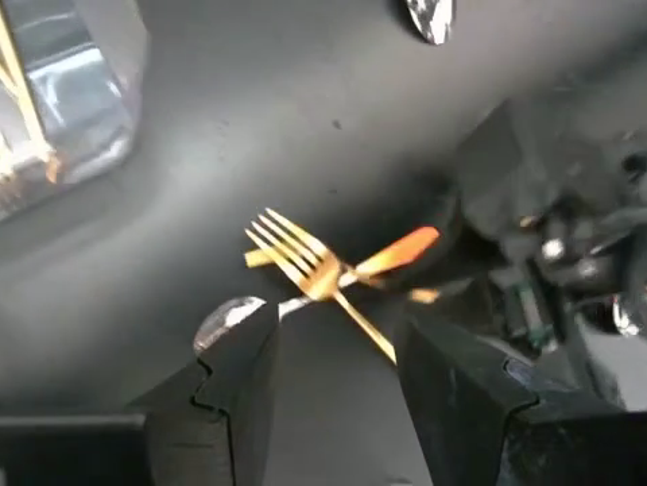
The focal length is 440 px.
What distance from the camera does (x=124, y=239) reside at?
0.798 ft

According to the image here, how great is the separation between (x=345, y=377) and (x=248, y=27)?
0.231 meters

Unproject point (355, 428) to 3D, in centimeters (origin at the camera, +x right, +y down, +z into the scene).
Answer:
(2.0, 12.0, 28.3)

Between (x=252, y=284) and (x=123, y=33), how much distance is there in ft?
0.544

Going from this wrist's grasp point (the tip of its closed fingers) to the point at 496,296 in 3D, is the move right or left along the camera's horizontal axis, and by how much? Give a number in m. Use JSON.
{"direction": "right", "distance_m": 0.075}

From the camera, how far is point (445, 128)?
315 mm

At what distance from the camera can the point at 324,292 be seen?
0.899 feet

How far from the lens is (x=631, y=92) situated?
0.374 metres

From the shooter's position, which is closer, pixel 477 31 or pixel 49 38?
pixel 49 38

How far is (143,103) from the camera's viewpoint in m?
0.250

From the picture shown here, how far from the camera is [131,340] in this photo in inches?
9.52

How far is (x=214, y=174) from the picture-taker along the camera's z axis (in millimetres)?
261

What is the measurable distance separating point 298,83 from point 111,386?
0.215 meters

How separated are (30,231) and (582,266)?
27.4 cm

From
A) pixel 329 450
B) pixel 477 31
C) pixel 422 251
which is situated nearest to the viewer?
pixel 329 450

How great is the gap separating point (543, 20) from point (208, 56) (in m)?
0.262

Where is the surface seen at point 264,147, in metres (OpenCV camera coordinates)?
(-0.037, -0.059, 0.272)

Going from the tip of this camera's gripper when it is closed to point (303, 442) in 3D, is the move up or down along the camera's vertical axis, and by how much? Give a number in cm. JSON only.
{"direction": "down", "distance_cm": 10.5}

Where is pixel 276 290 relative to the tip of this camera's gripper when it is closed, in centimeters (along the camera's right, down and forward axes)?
(-3.3, 1.0, 16.1)

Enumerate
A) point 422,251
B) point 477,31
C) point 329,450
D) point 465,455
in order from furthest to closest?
point 477,31, point 422,251, point 329,450, point 465,455

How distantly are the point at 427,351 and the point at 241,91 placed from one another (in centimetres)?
22.9

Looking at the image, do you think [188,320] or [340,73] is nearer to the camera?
[188,320]

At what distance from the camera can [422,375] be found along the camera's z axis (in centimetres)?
8.8

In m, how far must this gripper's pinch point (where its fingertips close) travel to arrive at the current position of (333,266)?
0.162

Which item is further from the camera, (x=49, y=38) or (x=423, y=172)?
(x=423, y=172)

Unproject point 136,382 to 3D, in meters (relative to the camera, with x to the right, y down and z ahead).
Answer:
(-0.107, 0.080, 0.242)

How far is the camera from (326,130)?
286 mm
